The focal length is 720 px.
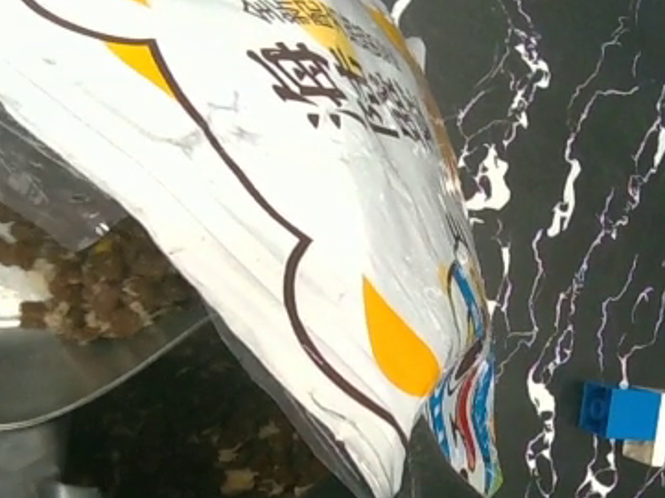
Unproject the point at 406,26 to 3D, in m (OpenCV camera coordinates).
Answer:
(0.044, -0.129, 0.437)

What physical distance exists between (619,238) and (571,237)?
1.46 inches

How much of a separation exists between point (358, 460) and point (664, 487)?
18.21 inches

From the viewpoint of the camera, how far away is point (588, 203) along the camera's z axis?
1.527 ft

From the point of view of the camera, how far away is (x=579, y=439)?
46.0cm

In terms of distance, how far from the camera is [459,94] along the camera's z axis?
444 millimetres

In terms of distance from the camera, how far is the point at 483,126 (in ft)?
1.468

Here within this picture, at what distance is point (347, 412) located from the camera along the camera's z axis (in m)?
0.105

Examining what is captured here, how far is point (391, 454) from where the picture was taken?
0.108 meters

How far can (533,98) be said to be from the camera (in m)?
0.457

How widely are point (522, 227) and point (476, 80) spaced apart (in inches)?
3.72

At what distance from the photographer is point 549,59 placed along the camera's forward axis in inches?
18.12

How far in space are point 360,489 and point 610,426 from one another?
386 millimetres

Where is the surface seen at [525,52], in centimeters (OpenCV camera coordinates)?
(12.1, -12.2, 45.6)

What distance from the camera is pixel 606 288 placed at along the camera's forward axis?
18.40 inches

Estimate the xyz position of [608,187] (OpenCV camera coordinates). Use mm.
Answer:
(183, -41, 469)

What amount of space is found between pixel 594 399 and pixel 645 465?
0.242 feet

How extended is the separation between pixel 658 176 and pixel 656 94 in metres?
0.054
